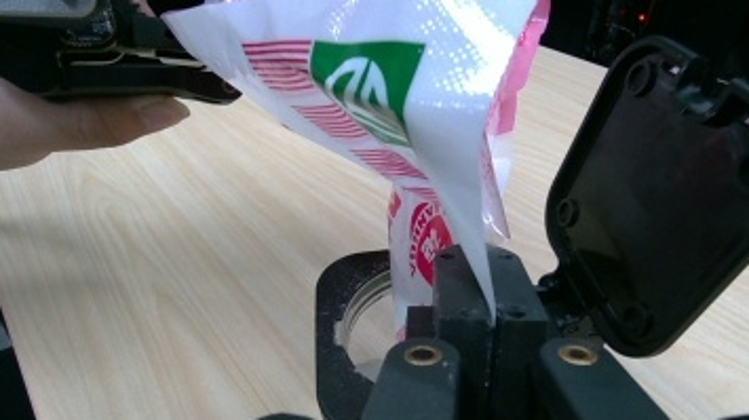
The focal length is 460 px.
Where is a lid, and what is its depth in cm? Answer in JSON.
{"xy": [680, 186], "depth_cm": 11.5}
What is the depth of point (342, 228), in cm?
31.2
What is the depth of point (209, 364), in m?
0.230
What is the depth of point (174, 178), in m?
0.350
